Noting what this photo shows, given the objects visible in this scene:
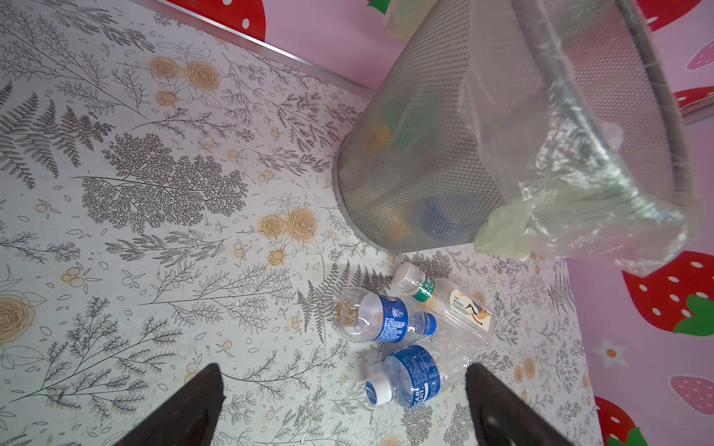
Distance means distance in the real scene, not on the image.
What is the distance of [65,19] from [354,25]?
1.122 feet

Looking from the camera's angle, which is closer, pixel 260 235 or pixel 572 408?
pixel 260 235

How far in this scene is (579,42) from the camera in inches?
10.83

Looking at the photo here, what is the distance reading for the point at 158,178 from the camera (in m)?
0.282

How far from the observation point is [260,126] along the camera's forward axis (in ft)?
1.144

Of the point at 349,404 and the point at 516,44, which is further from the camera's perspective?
the point at 349,404

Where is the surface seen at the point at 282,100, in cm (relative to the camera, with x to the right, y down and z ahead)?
(-9.7, -18.7, 37.2)

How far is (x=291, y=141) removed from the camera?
0.366 metres

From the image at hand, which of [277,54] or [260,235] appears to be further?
[277,54]

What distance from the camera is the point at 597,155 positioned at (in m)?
0.130

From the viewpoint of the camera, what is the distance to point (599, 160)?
131 millimetres

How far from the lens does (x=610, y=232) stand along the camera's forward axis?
161mm

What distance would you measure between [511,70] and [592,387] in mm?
870

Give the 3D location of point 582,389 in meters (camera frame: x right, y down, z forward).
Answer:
(0.554, 0.338, 0.584)

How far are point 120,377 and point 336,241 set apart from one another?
0.264m

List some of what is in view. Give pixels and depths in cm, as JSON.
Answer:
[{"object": "bin", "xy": [425, 154], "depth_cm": 22.2}]

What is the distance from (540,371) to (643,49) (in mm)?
530

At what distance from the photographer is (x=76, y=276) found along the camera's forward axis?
236 mm
